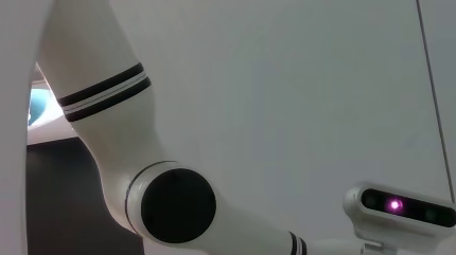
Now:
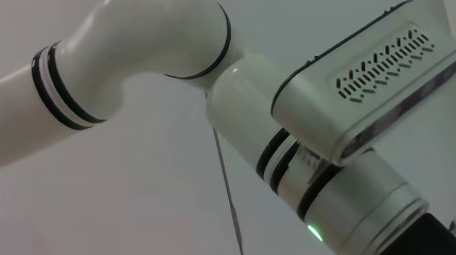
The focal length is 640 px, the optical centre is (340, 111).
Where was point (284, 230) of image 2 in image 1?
out of view
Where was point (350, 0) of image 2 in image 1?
out of view
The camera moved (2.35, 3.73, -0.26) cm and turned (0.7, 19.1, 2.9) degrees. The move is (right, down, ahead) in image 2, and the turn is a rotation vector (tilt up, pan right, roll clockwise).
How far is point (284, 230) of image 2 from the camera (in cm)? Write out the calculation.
Same point in image 1: out of view, so can't triangulate
Depth ≈ 83.6 cm
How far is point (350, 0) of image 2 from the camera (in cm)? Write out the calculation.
Same point in image 1: out of view, so can't triangulate
Depth ≈ 88.2 cm
